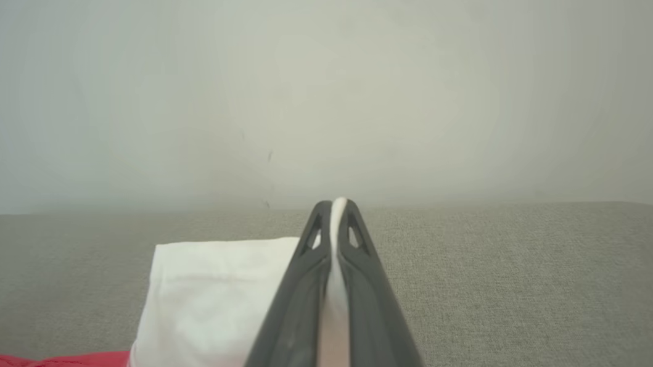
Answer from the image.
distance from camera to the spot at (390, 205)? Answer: 18.4 inches.
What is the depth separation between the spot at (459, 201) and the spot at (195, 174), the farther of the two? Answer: 2.6 inches.
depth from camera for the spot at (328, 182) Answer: 18.4 inches.
